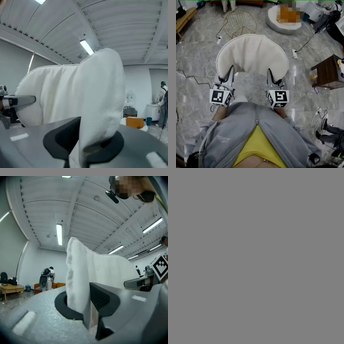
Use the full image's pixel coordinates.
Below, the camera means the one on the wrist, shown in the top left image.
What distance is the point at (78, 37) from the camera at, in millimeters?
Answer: 1797 mm
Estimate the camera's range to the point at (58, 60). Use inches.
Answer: 110.9 in
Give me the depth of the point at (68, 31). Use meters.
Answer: 1.558 m
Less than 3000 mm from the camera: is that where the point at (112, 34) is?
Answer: Yes
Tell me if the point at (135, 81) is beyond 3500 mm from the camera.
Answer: No
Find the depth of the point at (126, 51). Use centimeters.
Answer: 207.7 cm
